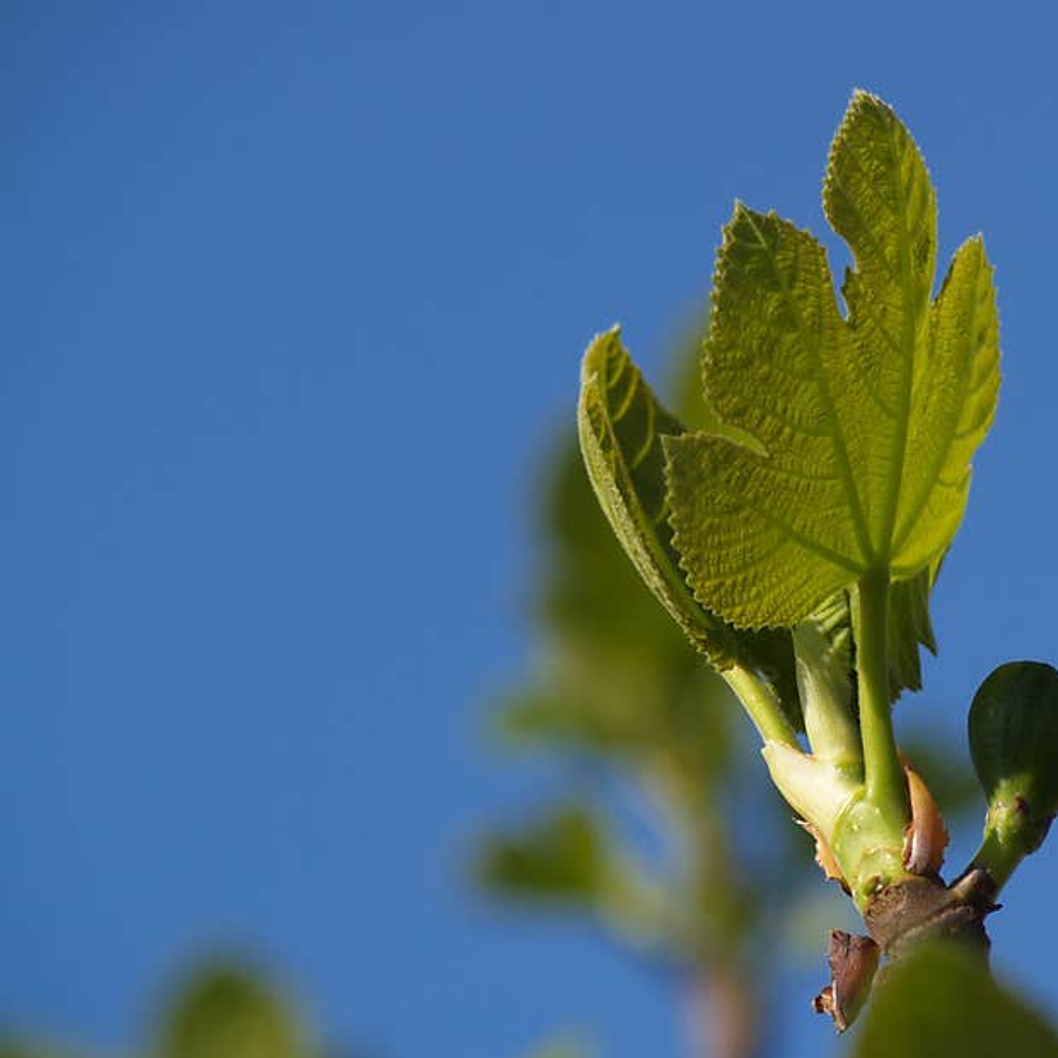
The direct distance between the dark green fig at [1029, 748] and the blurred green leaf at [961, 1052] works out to 7.2 cm.
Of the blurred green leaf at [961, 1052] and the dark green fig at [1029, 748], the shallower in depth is the blurred green leaf.
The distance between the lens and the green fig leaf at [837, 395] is 35.2 cm.
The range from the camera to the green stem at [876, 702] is 35.3 cm.
